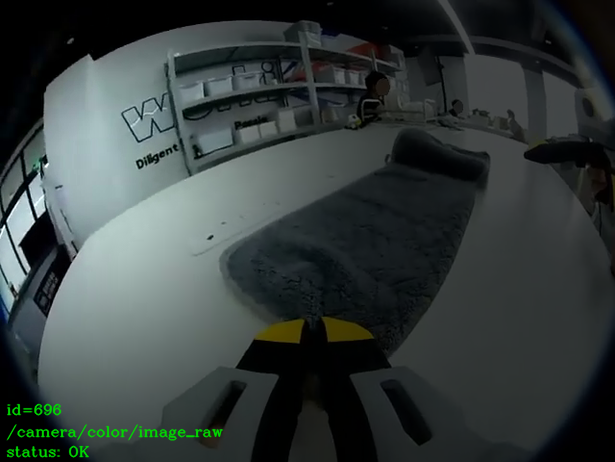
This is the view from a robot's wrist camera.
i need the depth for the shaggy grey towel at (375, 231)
189 mm or so.
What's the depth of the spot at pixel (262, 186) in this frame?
Around 383 mm.
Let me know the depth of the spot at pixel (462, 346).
The spot at pixel (462, 346) sits about 85 mm away.
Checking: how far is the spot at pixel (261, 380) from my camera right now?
Depth: 62 mm.
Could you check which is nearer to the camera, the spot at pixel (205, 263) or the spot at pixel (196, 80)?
The spot at pixel (205, 263) is closest.
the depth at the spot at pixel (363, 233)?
The camera is 190 mm from the spot at pixel (363, 233).
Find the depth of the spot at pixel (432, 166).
Close to 293 mm.
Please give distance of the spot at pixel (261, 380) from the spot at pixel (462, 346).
118 mm
